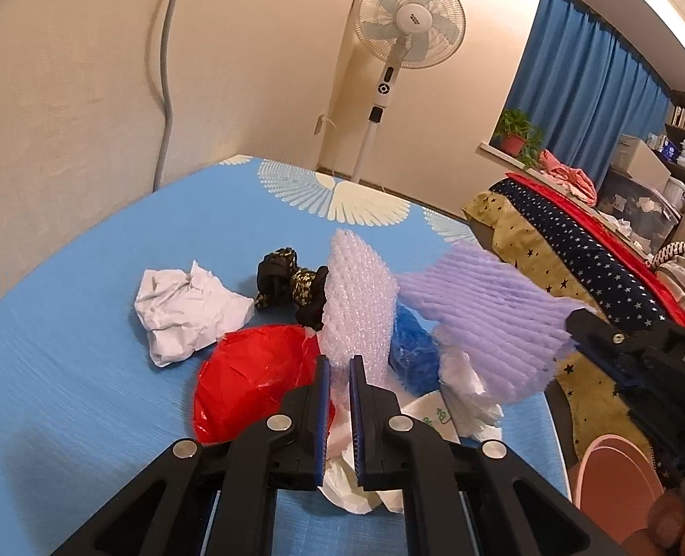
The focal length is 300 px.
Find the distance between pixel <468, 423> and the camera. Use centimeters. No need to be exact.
~17 centimeters
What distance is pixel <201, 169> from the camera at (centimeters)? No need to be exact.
~40 centimeters
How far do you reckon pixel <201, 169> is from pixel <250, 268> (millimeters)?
~247 millimeters
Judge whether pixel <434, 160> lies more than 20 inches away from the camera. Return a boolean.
True
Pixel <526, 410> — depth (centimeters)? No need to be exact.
~20 centimeters
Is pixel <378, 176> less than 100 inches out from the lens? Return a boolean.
True
